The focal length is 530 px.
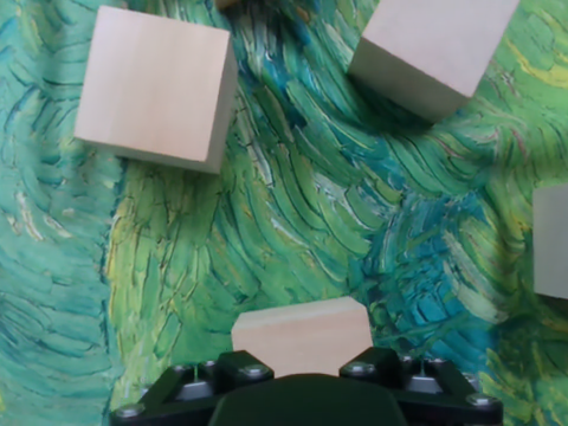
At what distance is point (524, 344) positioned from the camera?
294 mm

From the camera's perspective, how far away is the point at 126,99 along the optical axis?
23.8cm

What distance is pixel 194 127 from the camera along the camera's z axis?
238mm

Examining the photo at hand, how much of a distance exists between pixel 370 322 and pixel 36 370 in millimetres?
178

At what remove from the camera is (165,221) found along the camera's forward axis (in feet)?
0.97

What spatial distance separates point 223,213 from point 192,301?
1.97 inches

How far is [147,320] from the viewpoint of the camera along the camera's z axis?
11.49 inches

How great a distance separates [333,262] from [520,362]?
0.12 meters

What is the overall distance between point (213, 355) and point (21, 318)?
0.333 ft

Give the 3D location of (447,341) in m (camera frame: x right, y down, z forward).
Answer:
(0.090, 0.071, 0.291)

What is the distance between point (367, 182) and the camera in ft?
0.92

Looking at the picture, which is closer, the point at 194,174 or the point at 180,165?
the point at 180,165

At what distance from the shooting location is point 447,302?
0.29 m

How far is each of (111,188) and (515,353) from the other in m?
0.24

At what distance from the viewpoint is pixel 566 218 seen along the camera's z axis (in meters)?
0.26

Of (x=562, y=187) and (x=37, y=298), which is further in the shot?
(x=37, y=298)

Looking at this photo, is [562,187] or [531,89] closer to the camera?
[562,187]

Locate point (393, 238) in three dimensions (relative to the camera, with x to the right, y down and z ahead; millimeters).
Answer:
(61, 14, 292)

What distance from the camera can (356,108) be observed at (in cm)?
29.1

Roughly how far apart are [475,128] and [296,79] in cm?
10.0

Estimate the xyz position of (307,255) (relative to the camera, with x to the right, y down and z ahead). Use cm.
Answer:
(1.3, 2.3, 29.4)
